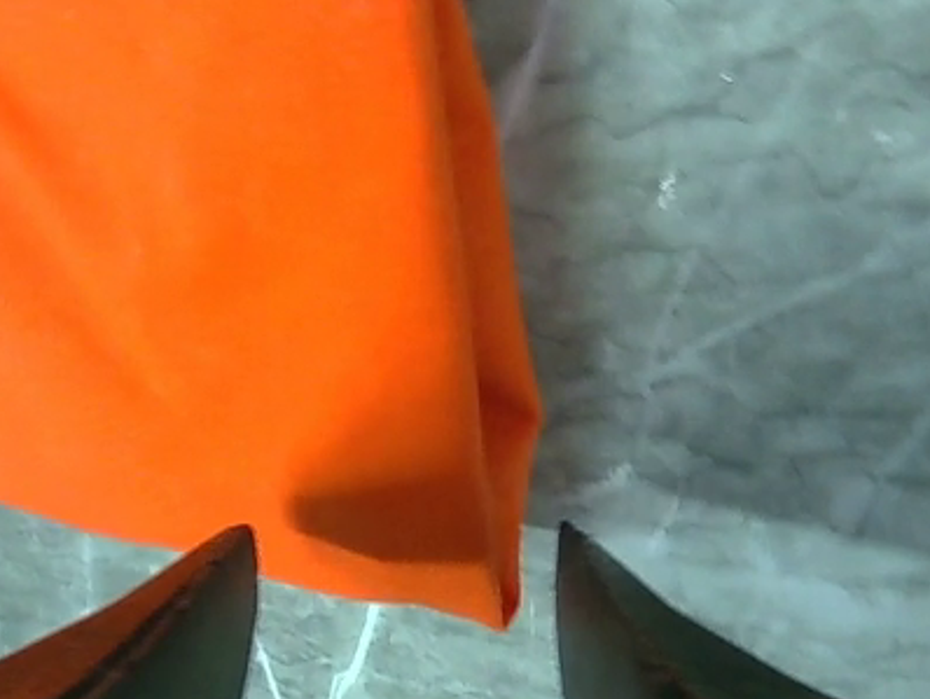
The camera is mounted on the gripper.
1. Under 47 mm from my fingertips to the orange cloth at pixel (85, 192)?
Nope.
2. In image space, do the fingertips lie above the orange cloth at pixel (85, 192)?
Nope.
